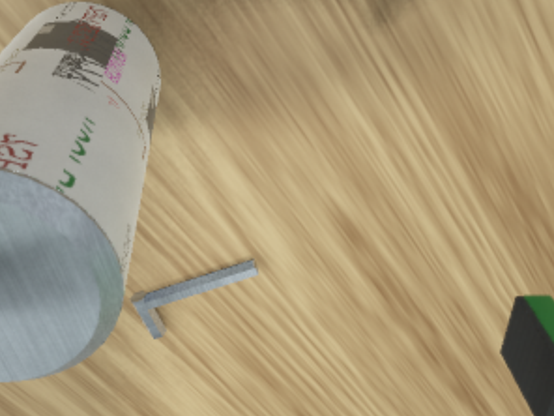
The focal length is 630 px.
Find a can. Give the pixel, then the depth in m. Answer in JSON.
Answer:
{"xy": [21, 199], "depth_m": 0.110}

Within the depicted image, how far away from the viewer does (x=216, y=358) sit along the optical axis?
0.313m

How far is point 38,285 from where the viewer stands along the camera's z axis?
0.119m

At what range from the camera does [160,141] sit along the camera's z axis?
25.0cm

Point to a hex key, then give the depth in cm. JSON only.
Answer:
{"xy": [186, 291], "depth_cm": 28.1}

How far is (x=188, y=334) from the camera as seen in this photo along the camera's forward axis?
30.3cm

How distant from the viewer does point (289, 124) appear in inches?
9.94

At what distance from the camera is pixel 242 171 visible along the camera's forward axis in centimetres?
26.1

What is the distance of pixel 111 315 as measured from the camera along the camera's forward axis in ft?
0.416
